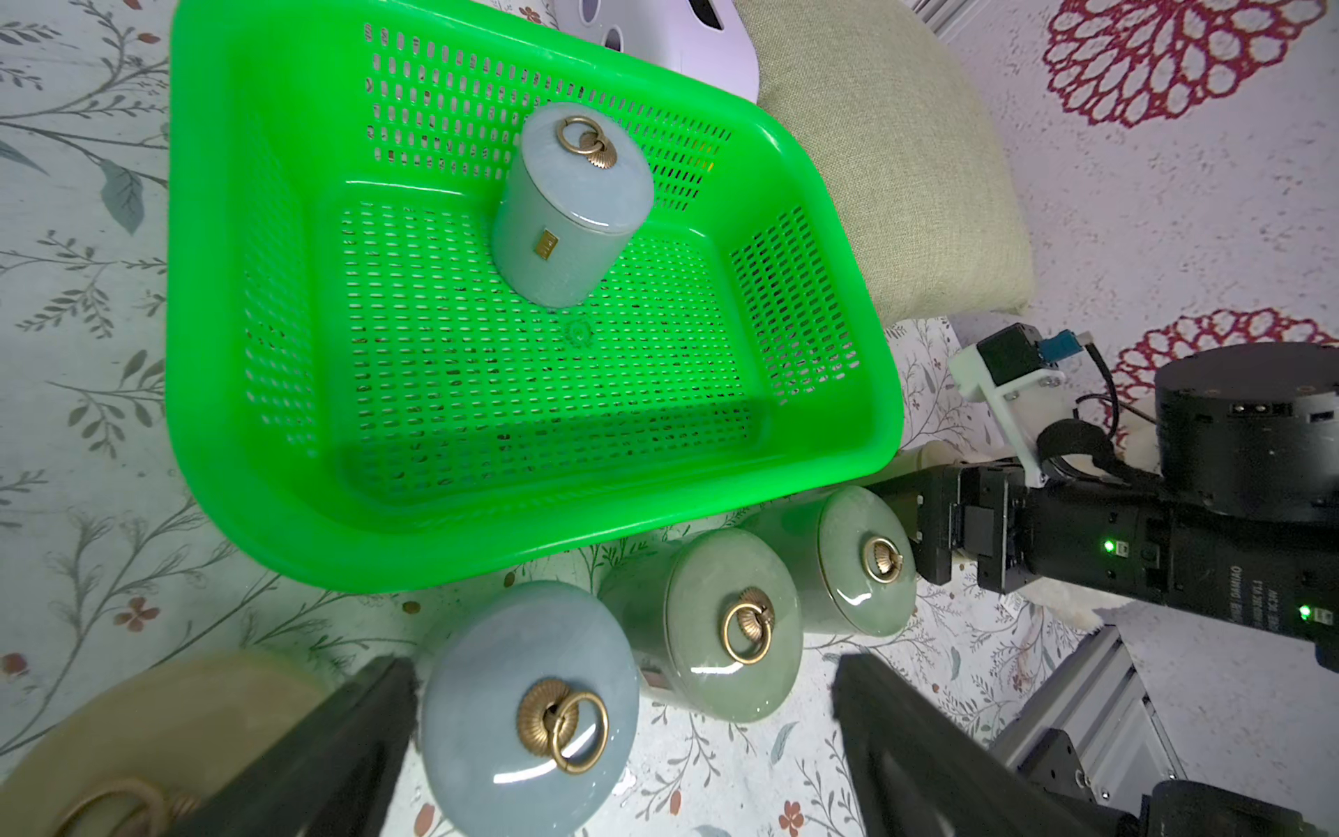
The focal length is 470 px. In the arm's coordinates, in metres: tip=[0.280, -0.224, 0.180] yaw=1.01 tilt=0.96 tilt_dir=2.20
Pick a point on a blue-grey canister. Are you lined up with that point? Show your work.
Blue-grey canister: pixel (528, 710)
Where the gripper would land if it went straight down: (525, 657)
Gap right in the image ≈ 0.002 m
Gap up in the image ≈ -0.014 m
Image right, in the arm's axes = (cos(yaw), sin(yaw)) = (cos(1.01), sin(1.01)) = (0.532, 0.847)
Image up, in the arm's axes = (-sin(yaw), cos(yaw)) = (-0.847, 0.532)
Move = gap right * image right + gap up * image up = 0.002 * (0.532, 0.847) + (-0.014) * (-0.847, 0.532) = (0.013, -0.006) m
Goal = tip + move = (0.280, -0.224) + (0.013, -0.006) = (0.293, -0.230) m
Distance to move = sqrt(0.013^2 + (-0.006)^2) = 0.014 m
Lined up (within 0.02 m)? 0.014 < 0.02, so yes
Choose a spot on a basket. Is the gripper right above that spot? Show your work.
Basket: pixel (508, 539)
Where the gripper would land if it went straight down: (525, 657)
Gap right in the image ≈ -0.011 m
Gap up in the image ≈ 0.037 m
Image right, in the arm's axes = (cos(yaw), sin(yaw)) = (cos(1.01), sin(1.01)) = (0.532, 0.847)
Image up, in the arm's axes = (-sin(yaw), cos(yaw)) = (-0.847, 0.532)
Move = gap right * image right + gap up * image up = -0.011 * (0.532, 0.847) + 0.037 * (-0.847, 0.532) = (-0.037, 0.010) m
Goal = tip + move = (0.280, -0.224) + (-0.037, 0.010) = (0.243, -0.214) m
Distance to move = sqrt((-0.037)^2 + 0.010^2) = 0.038 m
Lined up (within 0.02 m)? 0.038 >= 0.02, so no
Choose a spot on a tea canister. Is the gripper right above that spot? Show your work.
Tea canister: pixel (572, 210)
Where the gripper would land if it went straight down: (525, 657)
Gap right in the image ≈ 0.008 m
Gap up in the image ≈ 0.196 m
Image right, in the arm's axes = (cos(yaw), sin(yaw)) = (cos(1.01), sin(1.01)) = (0.532, 0.847)
Image up, in the arm's axes = (-sin(yaw), cos(yaw)) = (-0.847, 0.532)
Move = gap right * image right + gap up * image up = 0.008 * (0.532, 0.847) + 0.196 * (-0.847, 0.532) = (-0.162, 0.111) m
Goal = tip + move = (0.280, -0.224) + (-0.162, 0.111) = (0.118, -0.113) m
Distance to move = sqrt((-0.162)^2 + 0.111^2) = 0.196 m
Lined up (within 0.02 m)? 0.196 >= 0.02, so no
